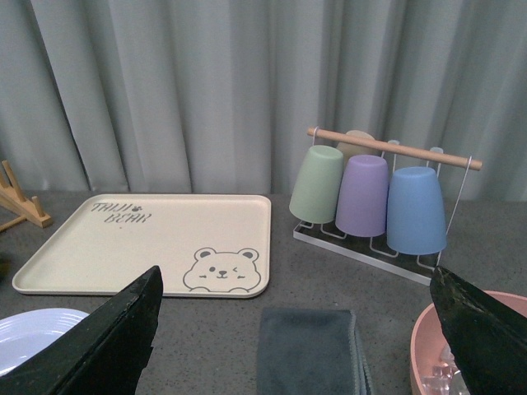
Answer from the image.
Teleop check — nudging the hand 260 millimeters forward, would it still be short of the grey cloth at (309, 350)?
1: Yes
2: No
Answer:
2: No
What left-right shift would put the TCP in line with the grey cloth?
1: 43 millimeters right
2: 43 millimeters left
Answer:
1: 43 millimeters right
up/down in my cam frame to face the grey cloth
1: down
2: up
Answer:
1: down
